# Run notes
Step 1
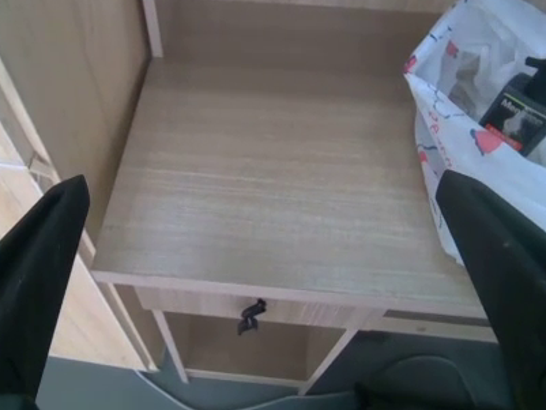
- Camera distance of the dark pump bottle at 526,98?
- Roughly 19 in.
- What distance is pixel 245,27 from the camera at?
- Roughly 27 in.
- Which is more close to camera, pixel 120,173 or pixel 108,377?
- Pixel 120,173.
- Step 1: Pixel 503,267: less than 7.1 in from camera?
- Yes.
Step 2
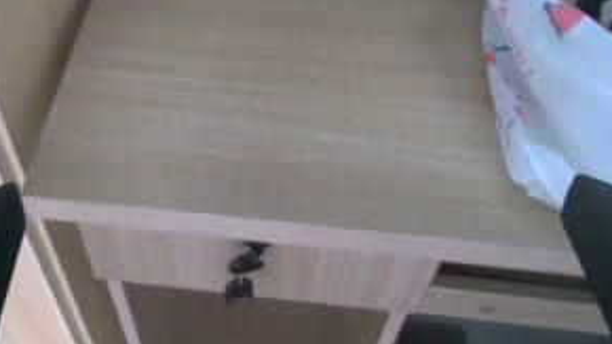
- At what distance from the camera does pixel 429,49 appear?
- Roughly 25 in.
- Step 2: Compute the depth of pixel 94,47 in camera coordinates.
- Roughly 23 in.
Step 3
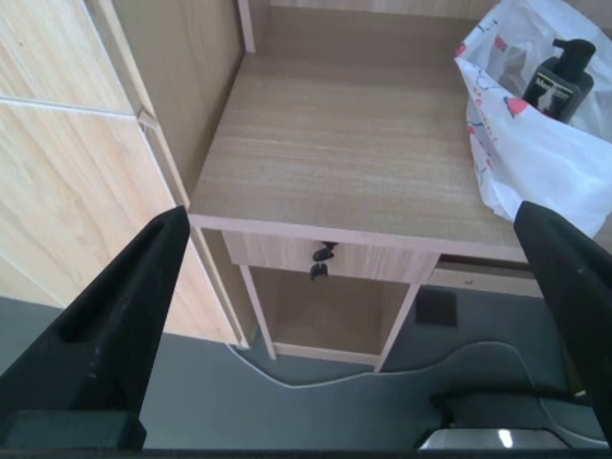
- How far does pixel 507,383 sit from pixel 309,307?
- Roughly 22 in.
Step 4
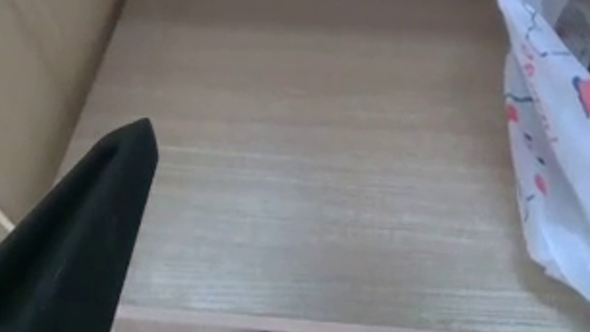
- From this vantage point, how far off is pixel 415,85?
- Roughly 21 in.
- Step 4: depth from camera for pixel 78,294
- Roughly 4 in.
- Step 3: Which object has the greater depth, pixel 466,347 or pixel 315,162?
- Pixel 466,347.
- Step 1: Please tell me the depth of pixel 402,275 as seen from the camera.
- Roughly 19 in.
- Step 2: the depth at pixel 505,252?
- Roughly 20 in.
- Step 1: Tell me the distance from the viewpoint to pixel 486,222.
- Roughly 4 in.
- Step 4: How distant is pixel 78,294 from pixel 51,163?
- Roughly 19 in.
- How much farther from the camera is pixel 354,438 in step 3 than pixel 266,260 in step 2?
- 18 in.
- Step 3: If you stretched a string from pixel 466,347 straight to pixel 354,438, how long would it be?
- Roughly 15 in.
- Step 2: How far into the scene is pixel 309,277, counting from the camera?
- Roughly 23 in.
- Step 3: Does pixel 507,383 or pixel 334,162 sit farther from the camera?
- Pixel 507,383.
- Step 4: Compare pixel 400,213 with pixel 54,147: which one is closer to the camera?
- Pixel 400,213.
